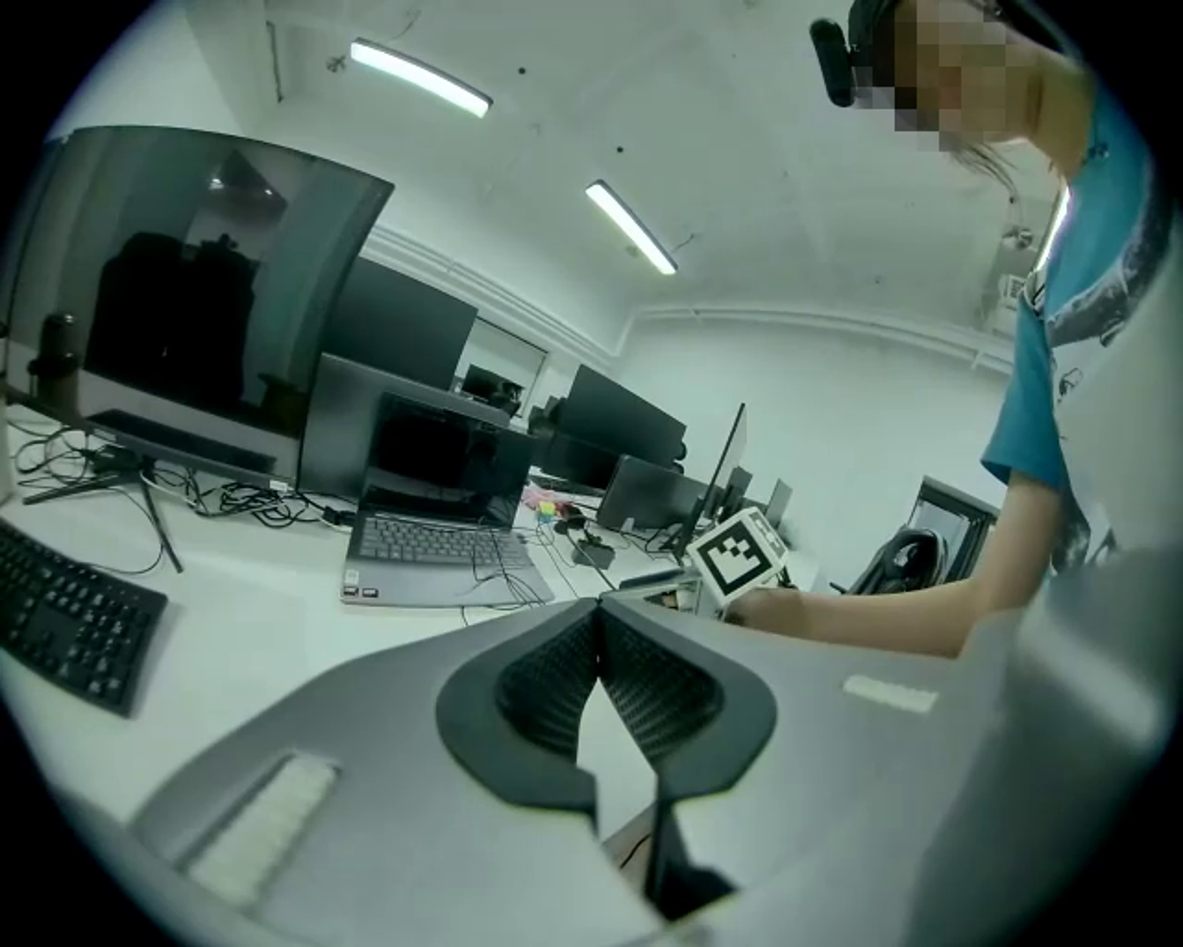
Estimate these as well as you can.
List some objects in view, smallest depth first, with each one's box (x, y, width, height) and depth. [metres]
- black keyboard: [359, 516, 173, 52], 0.371 m
- black monitor: [323, 257, 154, 133], 0.472 m
- gray laptop: [340, 394, 213, 213], 0.487 m
- black monitor: [673, 403, 74, 156], 0.653 m
- black monitor: [558, 366, 128, 100], 0.886 m
- black monitor: [538, 431, 81, 59], 0.902 m
- black monitor: [595, 455, 111, 74], 0.919 m
- black monitor: [717, 466, 35, 54], 1.826 m
- black monitor: [765, 479, 26, 50], 1.851 m
- black office chair: [486, 383, 35, 35], 2.516 m
- black monitor: [460, 364, 63, 52], 2.697 m

